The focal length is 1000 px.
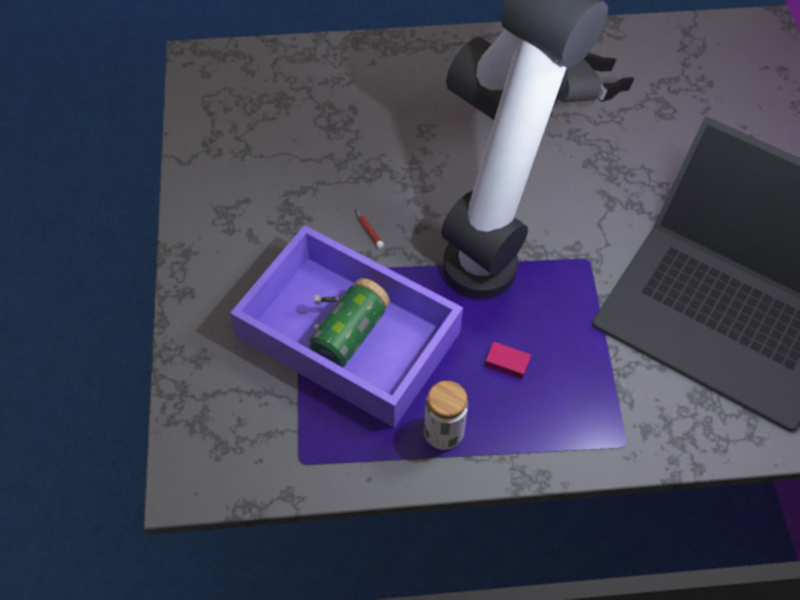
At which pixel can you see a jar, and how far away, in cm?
[445,415], 140.5 cm

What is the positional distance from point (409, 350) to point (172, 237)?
46.4 cm

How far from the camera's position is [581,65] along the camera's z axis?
157.1 centimetres

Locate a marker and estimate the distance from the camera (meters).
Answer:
(370, 230), 1.711 meters

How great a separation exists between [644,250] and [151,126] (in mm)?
1675

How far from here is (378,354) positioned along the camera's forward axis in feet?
5.206

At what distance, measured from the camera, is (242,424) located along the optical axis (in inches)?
60.01

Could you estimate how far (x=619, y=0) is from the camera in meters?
3.162

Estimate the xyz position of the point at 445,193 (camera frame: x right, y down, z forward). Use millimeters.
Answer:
(81, -189, 1771)

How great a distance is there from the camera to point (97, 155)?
9.179 ft

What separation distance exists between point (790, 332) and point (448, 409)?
60.2cm

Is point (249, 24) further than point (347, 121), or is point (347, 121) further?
point (249, 24)

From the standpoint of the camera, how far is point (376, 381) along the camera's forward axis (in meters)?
1.561

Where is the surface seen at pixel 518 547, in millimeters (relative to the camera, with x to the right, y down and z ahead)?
(261, 546, 2199)

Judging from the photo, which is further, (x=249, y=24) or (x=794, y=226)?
(x=249, y=24)

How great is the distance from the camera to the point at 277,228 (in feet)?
5.662

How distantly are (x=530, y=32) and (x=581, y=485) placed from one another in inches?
25.81

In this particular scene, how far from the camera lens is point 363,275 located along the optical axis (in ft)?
5.333
